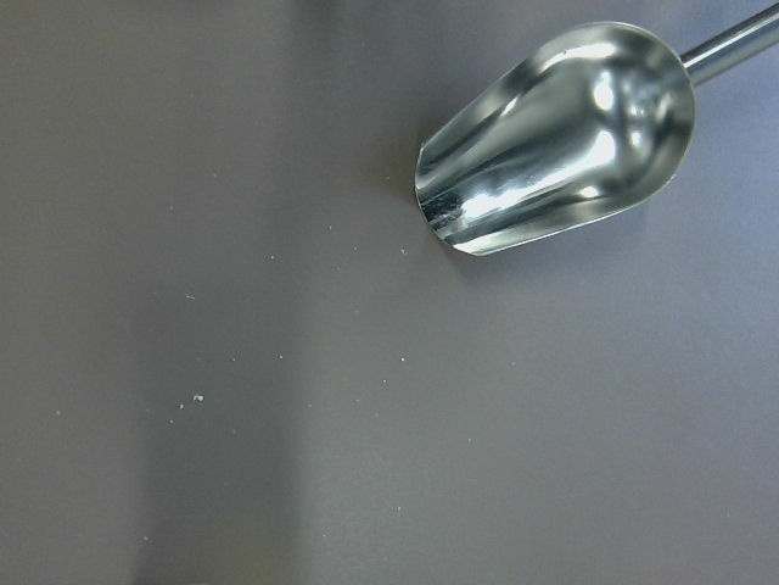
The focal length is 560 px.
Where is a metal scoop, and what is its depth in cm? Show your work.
Location: (579, 133)
Edges: (563, 34), (645, 197)
Size in pixels = √((645 − 563)² + (197 − 34)²) = 182 px
Real size ≈ 9.5 cm
Depth = focal length × real size / size in pixels = 560 × 9.5 / 182 = 29.2 cm
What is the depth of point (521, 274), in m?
0.33
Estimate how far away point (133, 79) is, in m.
0.32
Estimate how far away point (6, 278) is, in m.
0.32
